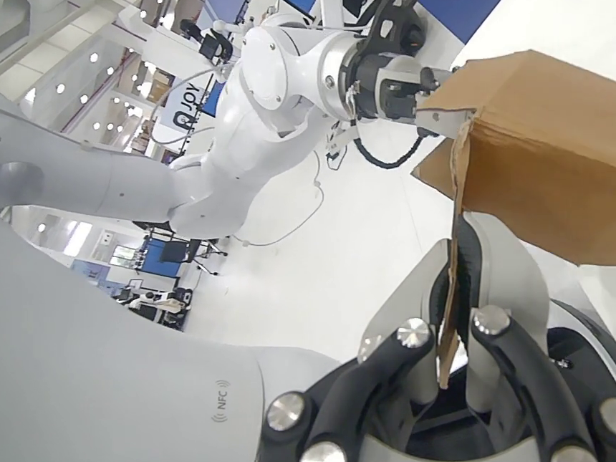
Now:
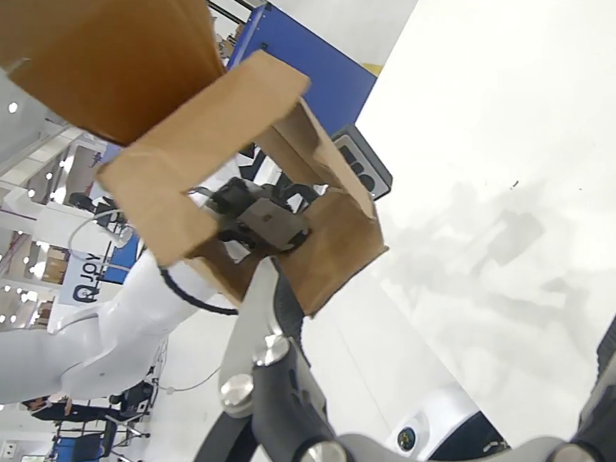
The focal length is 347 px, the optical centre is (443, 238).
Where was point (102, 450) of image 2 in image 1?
[186, 256]
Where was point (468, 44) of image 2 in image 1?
out of view
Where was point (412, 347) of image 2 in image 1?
hidden
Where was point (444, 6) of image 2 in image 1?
out of view
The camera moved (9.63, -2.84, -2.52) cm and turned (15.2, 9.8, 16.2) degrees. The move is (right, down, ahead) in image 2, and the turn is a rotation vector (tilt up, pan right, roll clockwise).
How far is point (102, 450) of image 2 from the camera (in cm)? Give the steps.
In image 1: (186, 256)
Lens distortion: too large to triangulate
Depth by eye: about 346.1 cm
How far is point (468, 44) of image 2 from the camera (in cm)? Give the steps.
In image 1: out of view, so can't triangulate
Depth by eye: about 52.5 cm
